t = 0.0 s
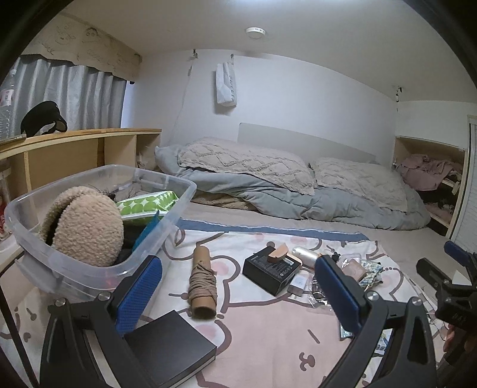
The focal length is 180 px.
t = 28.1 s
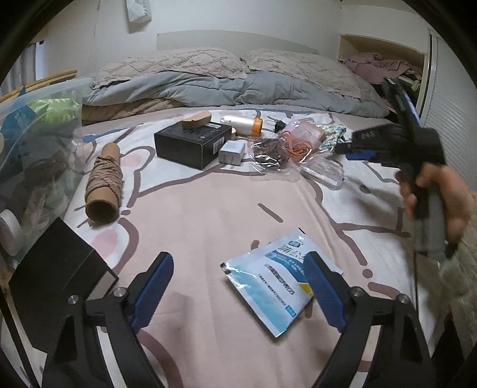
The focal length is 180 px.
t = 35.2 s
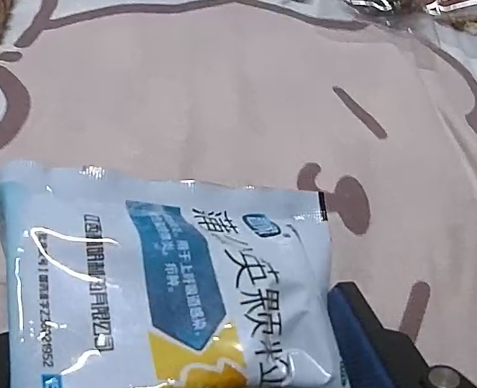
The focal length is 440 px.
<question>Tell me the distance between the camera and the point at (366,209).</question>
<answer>15.9cm</answer>
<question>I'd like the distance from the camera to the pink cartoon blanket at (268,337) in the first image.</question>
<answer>25.0cm</answer>
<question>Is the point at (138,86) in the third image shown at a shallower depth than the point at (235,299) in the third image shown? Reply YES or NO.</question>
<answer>NO</answer>
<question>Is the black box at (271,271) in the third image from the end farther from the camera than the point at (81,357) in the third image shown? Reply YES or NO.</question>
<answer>YES</answer>
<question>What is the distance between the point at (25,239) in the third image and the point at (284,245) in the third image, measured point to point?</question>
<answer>6.2cm</answer>
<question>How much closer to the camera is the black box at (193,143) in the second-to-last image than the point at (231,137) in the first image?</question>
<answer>93.8cm</answer>
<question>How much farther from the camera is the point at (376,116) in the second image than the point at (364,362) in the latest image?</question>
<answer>67.3cm</answer>
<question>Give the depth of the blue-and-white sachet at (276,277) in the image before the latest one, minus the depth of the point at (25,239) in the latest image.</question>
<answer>5.1cm</answer>
